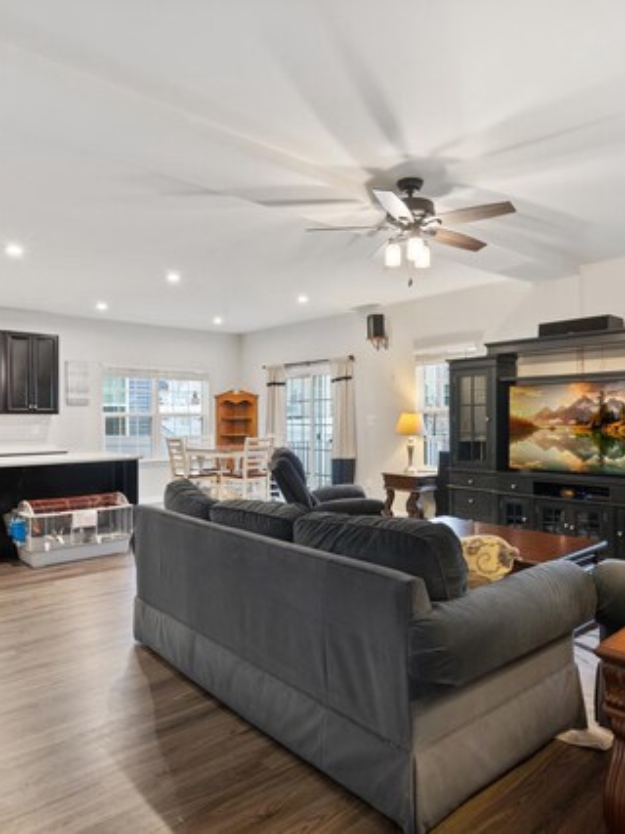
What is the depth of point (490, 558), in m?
2.383
